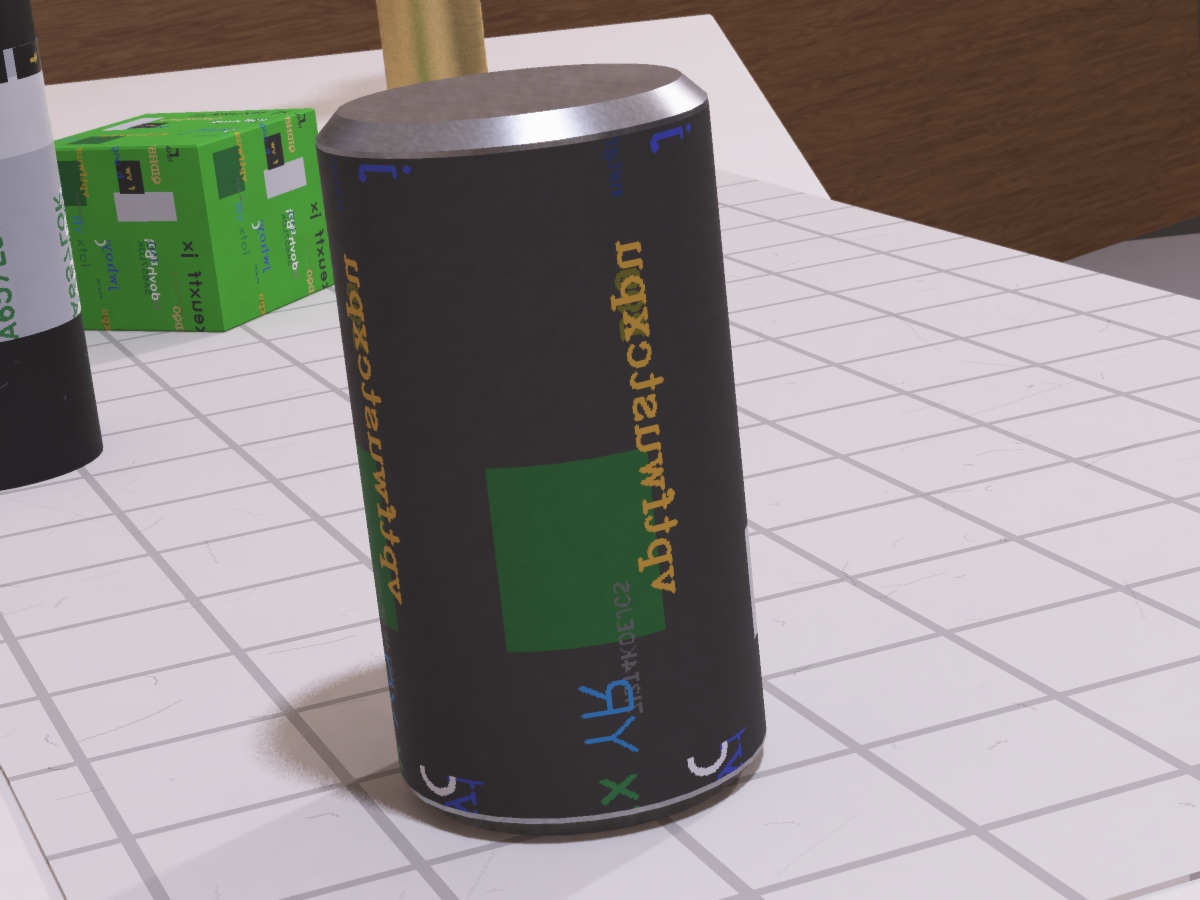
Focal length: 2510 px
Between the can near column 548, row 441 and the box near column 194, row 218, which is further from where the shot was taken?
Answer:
The box.
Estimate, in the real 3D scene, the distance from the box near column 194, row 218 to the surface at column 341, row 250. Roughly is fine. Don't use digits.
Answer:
Forty-three centimetres.
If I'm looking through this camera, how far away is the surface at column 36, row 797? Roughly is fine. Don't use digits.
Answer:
Forty-six centimetres.
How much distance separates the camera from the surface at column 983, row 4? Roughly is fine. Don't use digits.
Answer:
Four hundred eighty-four centimetres.
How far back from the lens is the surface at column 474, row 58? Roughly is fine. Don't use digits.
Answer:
One hundred three centimetres.
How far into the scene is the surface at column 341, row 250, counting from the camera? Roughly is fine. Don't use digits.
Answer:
Forty-one centimetres.
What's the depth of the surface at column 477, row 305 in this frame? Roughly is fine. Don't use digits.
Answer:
Forty centimetres.
